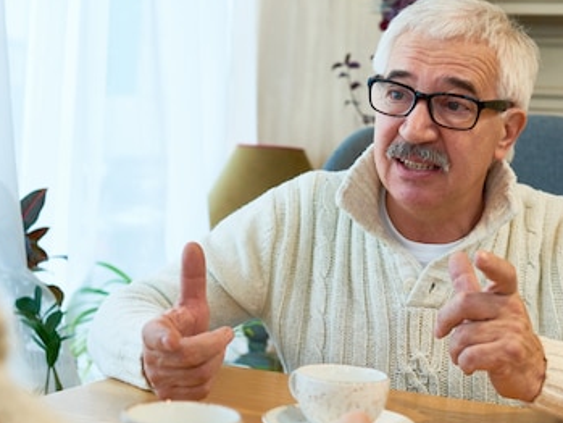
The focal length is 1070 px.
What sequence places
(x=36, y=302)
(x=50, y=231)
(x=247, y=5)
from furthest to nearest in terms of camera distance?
(x=247, y=5) > (x=50, y=231) > (x=36, y=302)

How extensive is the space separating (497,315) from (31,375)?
3.85ft

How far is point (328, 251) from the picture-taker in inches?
70.5

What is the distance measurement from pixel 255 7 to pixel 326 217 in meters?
1.94

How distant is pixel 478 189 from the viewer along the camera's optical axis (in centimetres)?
181

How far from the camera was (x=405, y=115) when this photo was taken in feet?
5.77

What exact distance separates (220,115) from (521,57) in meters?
1.67

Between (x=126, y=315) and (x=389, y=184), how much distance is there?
20.2 inches

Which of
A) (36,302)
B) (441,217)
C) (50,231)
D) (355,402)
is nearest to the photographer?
(355,402)

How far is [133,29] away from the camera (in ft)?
9.23

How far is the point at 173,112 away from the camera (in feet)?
9.83

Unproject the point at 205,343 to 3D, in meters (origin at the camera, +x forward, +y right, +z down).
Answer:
(1.29, -0.09, 0.16)

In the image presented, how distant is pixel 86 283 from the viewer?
8.47ft

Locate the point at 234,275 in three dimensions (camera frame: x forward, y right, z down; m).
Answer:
(1.76, -0.08, 0.11)

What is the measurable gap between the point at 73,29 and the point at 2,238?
2.04 feet

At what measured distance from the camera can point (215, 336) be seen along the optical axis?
4.26ft

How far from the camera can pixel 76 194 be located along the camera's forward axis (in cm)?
252

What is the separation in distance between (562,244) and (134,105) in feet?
4.63

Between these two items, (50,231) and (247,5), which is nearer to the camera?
(50,231)

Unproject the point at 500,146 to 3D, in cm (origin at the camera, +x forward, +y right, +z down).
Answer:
(184, 38, -11)

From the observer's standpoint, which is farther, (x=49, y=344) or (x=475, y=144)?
(x=49, y=344)

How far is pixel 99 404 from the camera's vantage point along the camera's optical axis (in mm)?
1289

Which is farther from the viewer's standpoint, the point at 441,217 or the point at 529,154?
the point at 529,154
